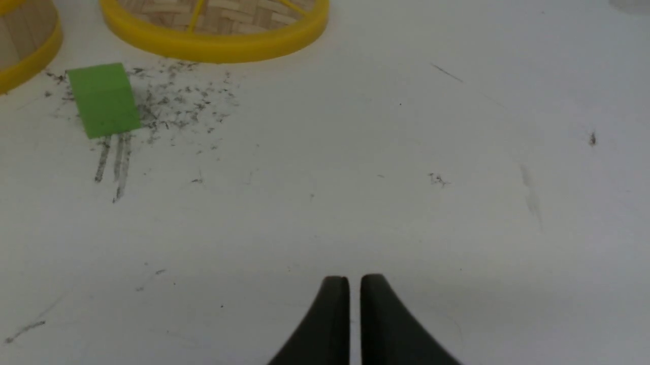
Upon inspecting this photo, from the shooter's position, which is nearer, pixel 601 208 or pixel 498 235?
pixel 498 235

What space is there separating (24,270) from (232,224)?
0.11 m

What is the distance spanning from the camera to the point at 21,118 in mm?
324

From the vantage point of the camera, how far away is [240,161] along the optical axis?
31.7 cm

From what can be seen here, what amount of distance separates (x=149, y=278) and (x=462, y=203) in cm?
19.9

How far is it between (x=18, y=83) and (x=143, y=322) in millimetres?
240

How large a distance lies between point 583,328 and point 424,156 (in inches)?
6.01

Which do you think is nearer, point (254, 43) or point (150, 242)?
point (150, 242)

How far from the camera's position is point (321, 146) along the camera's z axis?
33.8 centimetres

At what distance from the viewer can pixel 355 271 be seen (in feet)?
0.86

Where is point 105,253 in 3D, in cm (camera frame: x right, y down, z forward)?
(-12.5, 3.4, 25.1)

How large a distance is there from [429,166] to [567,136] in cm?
13.5

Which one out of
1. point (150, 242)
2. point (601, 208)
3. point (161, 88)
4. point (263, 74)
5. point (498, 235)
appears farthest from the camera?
point (263, 74)

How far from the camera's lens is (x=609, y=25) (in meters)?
0.57

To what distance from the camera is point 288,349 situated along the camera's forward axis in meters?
0.08

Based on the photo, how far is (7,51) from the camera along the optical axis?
13.06 inches

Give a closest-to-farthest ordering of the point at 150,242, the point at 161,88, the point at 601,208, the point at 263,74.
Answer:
the point at 150,242, the point at 601,208, the point at 161,88, the point at 263,74

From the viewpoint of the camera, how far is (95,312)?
227 mm

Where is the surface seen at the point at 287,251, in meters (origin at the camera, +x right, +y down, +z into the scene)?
(-0.027, 0.035, 0.266)

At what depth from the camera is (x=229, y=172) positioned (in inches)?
12.12

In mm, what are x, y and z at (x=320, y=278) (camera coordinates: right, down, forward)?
(-8, 49, 255)

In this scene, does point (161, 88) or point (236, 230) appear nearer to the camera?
point (236, 230)

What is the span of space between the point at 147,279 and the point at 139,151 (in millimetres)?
106
